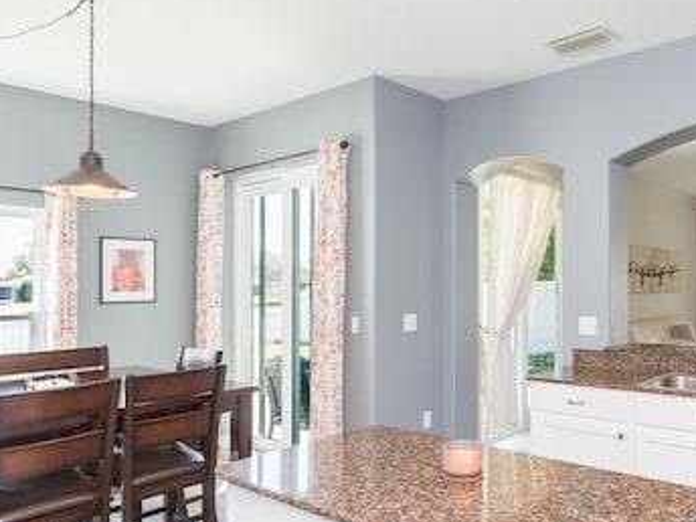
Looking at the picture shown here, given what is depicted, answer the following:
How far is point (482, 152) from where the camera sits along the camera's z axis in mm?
4160

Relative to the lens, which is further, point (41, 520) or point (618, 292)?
point (618, 292)

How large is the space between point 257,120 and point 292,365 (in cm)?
193

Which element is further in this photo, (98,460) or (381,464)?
(98,460)

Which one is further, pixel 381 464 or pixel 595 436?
pixel 595 436

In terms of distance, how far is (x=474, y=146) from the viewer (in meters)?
4.22

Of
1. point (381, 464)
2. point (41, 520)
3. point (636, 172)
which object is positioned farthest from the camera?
point (636, 172)

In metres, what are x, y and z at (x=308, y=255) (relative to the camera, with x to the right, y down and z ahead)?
(-0.27, -0.03, 4.74)

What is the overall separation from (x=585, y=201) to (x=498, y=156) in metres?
0.71

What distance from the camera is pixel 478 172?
431 centimetres

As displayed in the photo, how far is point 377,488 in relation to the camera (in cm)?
145

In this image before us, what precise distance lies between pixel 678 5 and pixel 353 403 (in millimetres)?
2961

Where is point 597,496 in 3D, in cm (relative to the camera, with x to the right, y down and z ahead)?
(57, 54, 131)

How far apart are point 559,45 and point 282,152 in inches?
87.9

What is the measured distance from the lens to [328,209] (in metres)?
4.18

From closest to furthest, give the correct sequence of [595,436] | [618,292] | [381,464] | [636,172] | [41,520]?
1. [381,464]
2. [41,520]
3. [595,436]
4. [618,292]
5. [636,172]

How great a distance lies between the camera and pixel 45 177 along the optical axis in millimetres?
4780

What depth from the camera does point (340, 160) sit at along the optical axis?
4163 mm

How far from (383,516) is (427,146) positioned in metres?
3.39

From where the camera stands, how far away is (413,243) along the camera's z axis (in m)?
4.23

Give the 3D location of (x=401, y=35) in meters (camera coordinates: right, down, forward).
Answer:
(0.31, -1.20, 3.40)

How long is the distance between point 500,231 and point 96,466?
3449mm

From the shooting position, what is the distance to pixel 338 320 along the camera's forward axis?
162 inches
